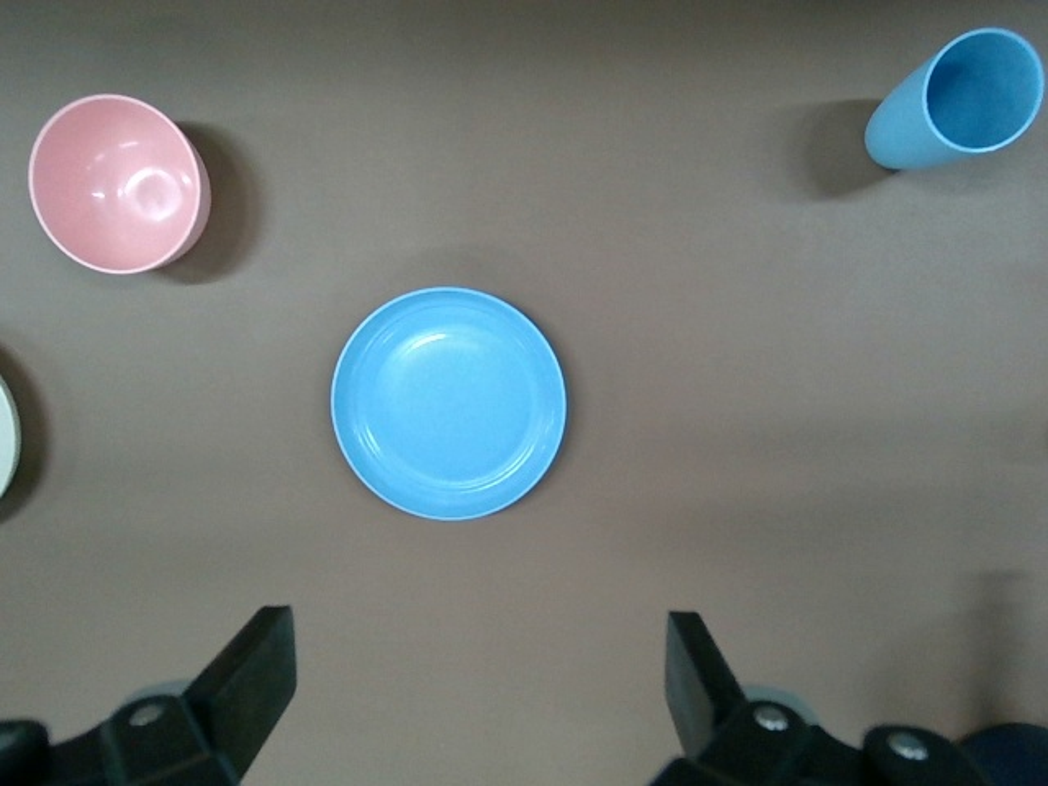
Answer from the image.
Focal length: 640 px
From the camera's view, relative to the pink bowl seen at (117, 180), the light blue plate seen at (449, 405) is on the right.
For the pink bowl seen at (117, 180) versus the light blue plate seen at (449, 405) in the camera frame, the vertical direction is up.
